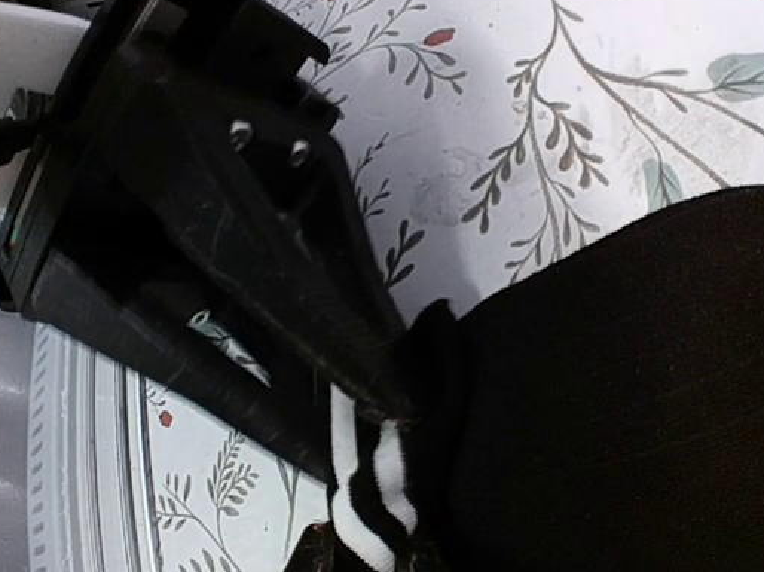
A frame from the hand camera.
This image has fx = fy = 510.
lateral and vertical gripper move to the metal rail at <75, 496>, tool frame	12.6 cm left / 7.6 cm down
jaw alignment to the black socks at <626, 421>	4.5 cm right / 3.2 cm up
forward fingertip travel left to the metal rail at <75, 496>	6.6 cm
